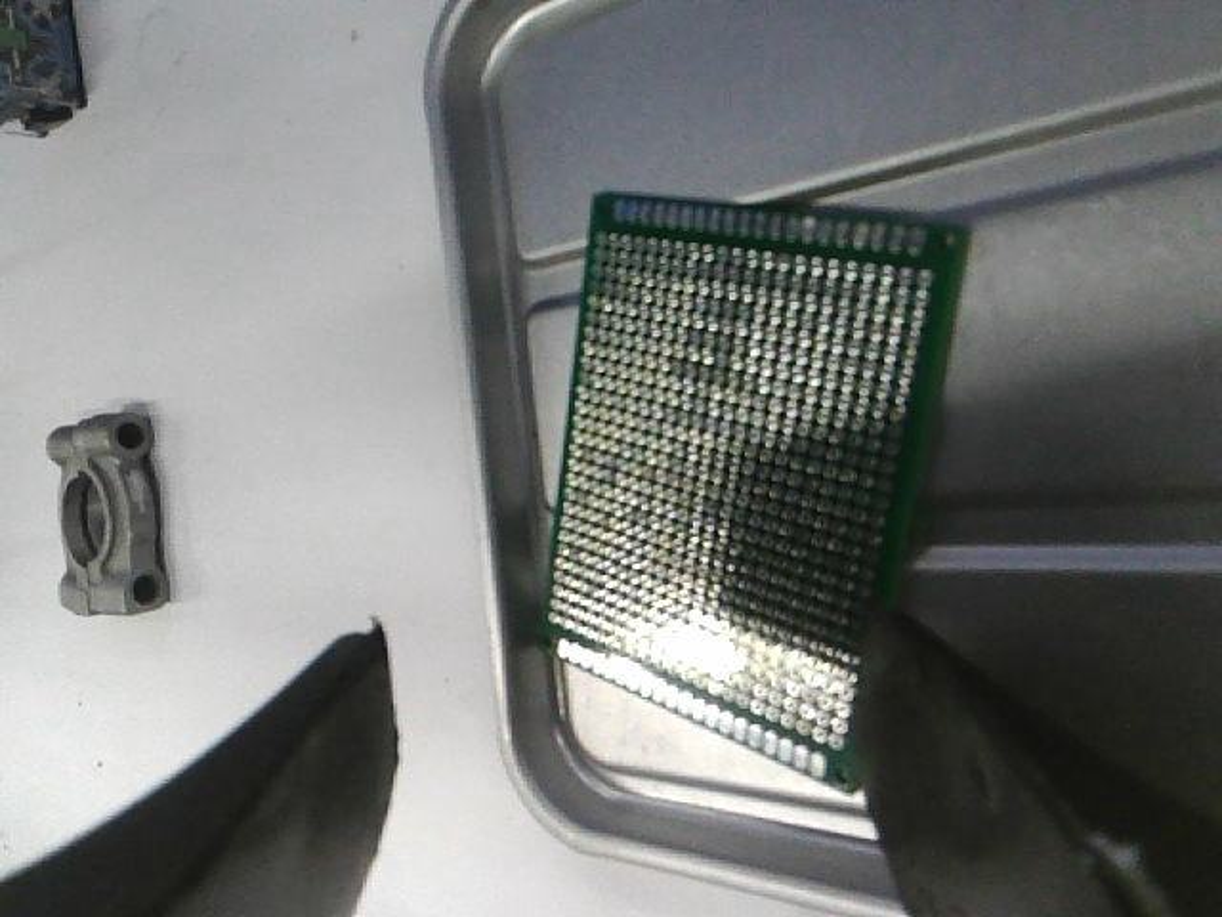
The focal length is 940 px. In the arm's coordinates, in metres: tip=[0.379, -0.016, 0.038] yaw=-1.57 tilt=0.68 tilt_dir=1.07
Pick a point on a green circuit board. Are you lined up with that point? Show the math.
Green circuit board: pixel (760, 344)
Spot straight below the gripper: (745, 639)
Error right in the image: about 0.004 m
Error up in the image: about 0.044 m
Image right, in the arm's axes = (cos(yaw), sin(yaw)) = (cos(-1.57), sin(-1.57)) = (0.001, -1.000)
Image up, in the arm's axes = (-sin(yaw), cos(yaw)) = (1.000, 0.001)
Move = error right * image right + error up * image up = 0.004 * (0.001, -1.000) + 0.044 * (1.000, 0.001) = (0.044, -0.004) m
Target = tip + move = (0.379, -0.016) + (0.044, -0.004) = (0.423, -0.020) m
Distance to move = sqrt(0.044^2 + (-0.004)^2) = 0.044 m
Lined up (within 0.02 m)? 0.044 >= 0.02, so no
